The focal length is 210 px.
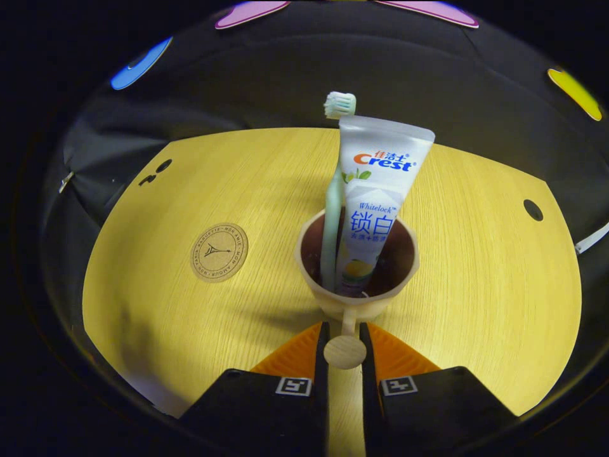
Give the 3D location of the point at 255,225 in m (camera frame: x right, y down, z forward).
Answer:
(-0.059, -0.005, 0.244)

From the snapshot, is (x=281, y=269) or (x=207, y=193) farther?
(x=207, y=193)

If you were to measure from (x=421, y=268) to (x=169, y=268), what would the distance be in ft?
1.02

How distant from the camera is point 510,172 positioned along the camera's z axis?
224 millimetres

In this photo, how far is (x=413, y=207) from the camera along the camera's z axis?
0.711ft

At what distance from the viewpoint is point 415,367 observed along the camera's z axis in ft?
0.23

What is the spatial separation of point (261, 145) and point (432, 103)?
0.975ft

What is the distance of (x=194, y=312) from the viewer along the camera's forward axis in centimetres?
19.9

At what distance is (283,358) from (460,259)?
0.20 m

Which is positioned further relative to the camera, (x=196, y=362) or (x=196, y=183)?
(x=196, y=183)

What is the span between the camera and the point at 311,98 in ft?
0.90

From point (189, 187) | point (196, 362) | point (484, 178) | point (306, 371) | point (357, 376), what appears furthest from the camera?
point (189, 187)

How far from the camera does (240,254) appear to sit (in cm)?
22.3

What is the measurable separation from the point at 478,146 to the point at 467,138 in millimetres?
32

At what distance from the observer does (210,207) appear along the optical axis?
0.27 metres

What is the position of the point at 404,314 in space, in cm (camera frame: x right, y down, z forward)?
(8.9, 9.1, 15.7)

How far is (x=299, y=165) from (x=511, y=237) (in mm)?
323

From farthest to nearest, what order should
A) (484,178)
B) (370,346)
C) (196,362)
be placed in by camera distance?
(484,178) → (196,362) → (370,346)

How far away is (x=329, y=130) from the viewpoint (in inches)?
13.09

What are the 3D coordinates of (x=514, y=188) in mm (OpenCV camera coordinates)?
(348, -84, 203)

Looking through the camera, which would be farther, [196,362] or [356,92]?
[356,92]

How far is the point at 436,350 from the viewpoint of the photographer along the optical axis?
12.7 cm

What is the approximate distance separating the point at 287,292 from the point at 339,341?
0.10 metres
